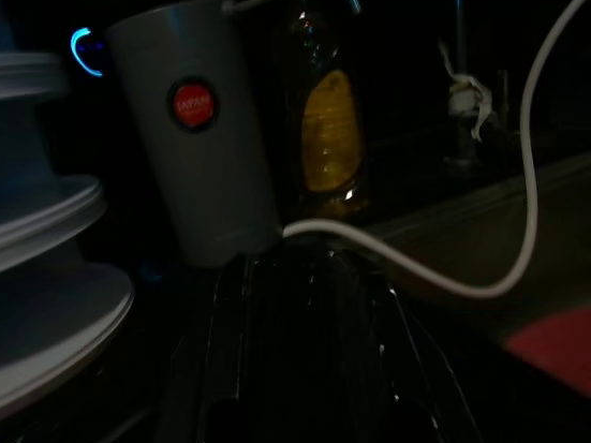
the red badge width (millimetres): 40
